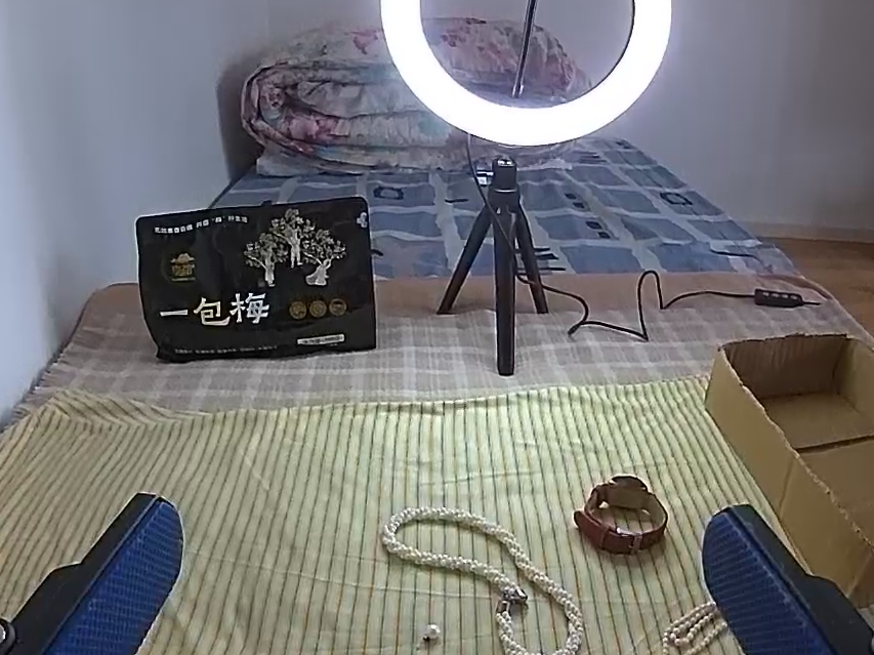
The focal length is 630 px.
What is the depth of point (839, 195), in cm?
186.0
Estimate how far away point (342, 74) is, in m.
1.206
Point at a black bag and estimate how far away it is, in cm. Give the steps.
Position in the image: (237, 282)
Edges: (250, 207), (262, 356)
Span in the image = sqrt((262 - 250)^2 + (356 - 207)^2) = 149 px
True span ≈ 14.8 cm
Depth = focal length * true span / span in the image = 630 * 14.8 / 149 = 62.6 cm
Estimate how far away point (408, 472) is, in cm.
47.1
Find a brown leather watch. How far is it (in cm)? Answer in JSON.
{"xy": [624, 494], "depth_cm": 42.8}
